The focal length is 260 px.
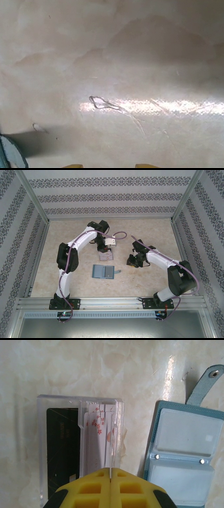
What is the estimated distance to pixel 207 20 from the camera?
105 mm

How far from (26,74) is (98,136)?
57 millimetres

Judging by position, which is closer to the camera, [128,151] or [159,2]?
[159,2]

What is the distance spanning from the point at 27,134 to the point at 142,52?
101 mm

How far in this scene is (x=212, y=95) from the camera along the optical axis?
0.384 ft

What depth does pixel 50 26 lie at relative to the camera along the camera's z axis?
0.134 m

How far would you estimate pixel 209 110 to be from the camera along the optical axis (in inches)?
4.75

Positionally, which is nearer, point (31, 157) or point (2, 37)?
point (2, 37)

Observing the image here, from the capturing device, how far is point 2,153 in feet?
0.614

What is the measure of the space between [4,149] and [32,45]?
89 mm

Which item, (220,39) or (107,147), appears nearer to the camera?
(220,39)

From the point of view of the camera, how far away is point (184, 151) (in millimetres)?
134

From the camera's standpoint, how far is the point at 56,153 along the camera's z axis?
0.172 metres

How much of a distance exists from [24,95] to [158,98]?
0.277ft

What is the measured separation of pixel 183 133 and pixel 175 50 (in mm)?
43

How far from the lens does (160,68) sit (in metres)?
0.121

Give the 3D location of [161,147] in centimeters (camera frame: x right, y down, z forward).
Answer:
(2.6, 3.4, 13.9)

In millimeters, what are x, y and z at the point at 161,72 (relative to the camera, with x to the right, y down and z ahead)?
(23, -6, 122)

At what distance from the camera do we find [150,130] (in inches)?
5.40

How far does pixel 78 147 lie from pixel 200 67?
0.294 feet

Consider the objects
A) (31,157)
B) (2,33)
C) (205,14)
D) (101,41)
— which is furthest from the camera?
(31,157)

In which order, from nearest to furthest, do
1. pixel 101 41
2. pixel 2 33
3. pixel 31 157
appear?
pixel 101 41
pixel 2 33
pixel 31 157

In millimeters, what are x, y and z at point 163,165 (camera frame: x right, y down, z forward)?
(28, 45, 143)
